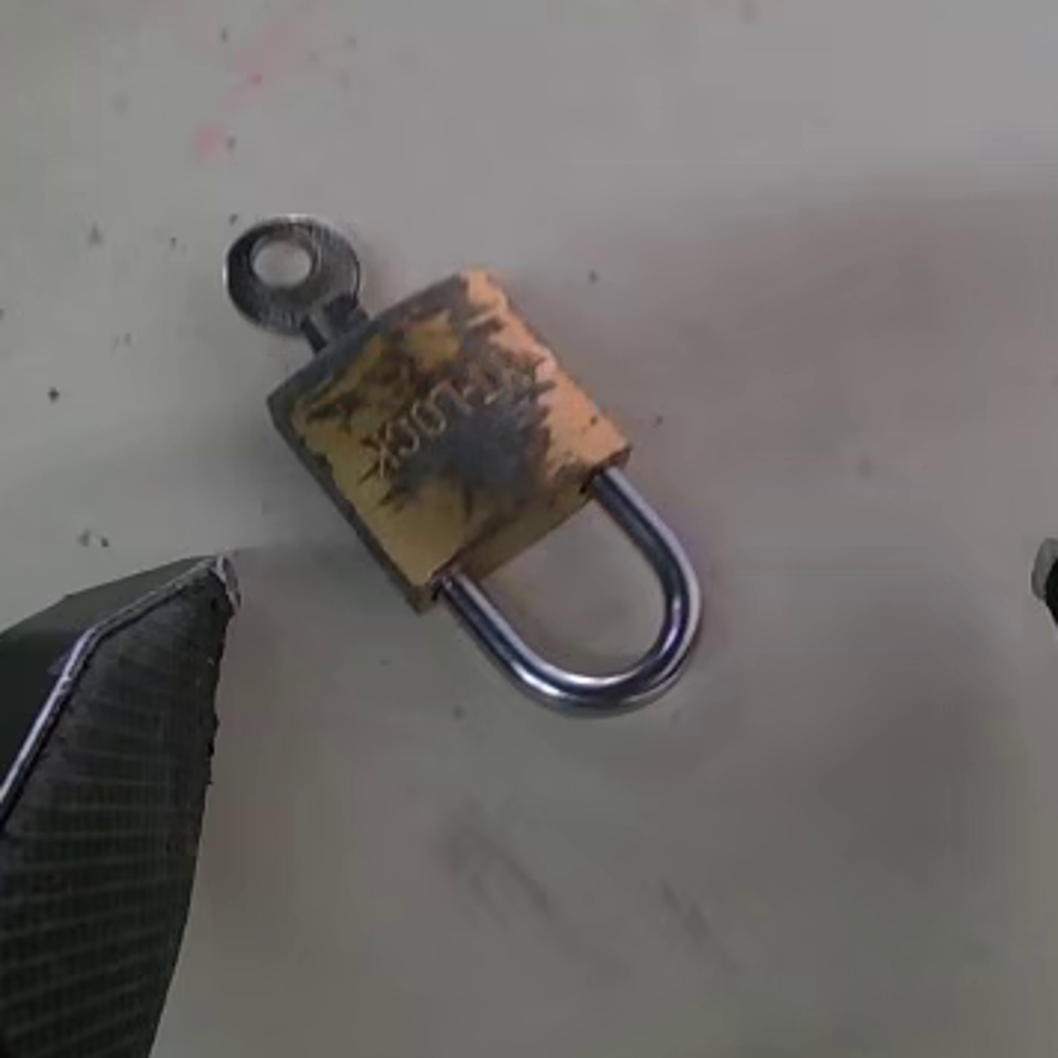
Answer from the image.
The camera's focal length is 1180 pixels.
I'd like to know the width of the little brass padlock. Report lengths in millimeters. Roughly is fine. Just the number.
22
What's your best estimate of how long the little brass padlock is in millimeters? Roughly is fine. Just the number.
59
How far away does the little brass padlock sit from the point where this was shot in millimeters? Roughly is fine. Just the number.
100
